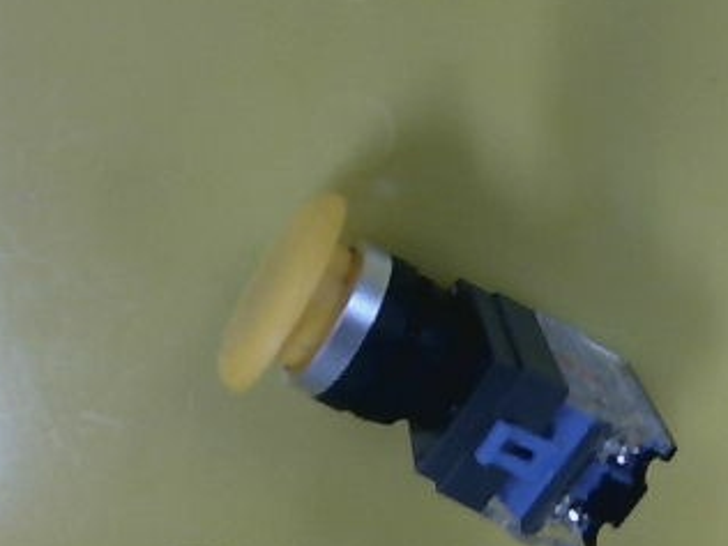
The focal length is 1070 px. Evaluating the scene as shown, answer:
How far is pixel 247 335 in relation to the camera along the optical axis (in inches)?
7.26

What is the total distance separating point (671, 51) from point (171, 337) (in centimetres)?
11.5

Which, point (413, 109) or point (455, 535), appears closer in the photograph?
point (413, 109)

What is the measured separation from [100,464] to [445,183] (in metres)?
0.10

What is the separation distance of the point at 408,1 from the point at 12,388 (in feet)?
0.37

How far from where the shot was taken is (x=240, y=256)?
21.7cm

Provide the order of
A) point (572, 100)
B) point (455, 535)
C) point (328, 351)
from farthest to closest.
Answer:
1. point (455, 535)
2. point (572, 100)
3. point (328, 351)

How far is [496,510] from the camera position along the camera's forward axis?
7.56 inches

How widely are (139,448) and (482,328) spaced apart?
8.5 cm

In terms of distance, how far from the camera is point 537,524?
0.19 metres

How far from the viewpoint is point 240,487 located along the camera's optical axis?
23.6 centimetres

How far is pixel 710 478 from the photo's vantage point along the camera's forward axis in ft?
0.75

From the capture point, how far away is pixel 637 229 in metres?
0.21

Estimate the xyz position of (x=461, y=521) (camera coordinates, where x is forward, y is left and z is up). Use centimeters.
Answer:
(23.6, -2.1, -5.4)

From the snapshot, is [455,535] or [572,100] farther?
[455,535]

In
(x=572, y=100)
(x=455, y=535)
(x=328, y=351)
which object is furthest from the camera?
(x=455, y=535)

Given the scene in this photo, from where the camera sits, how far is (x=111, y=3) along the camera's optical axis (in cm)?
20.0

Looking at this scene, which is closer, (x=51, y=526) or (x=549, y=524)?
(x=549, y=524)

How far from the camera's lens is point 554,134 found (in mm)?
204

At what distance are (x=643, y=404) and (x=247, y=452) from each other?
0.276 feet

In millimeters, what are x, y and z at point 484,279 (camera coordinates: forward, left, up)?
(215, -24, -1)

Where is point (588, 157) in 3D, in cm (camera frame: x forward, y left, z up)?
(20.5, -4.4, 2.2)

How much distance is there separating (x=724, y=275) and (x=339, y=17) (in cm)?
9.2
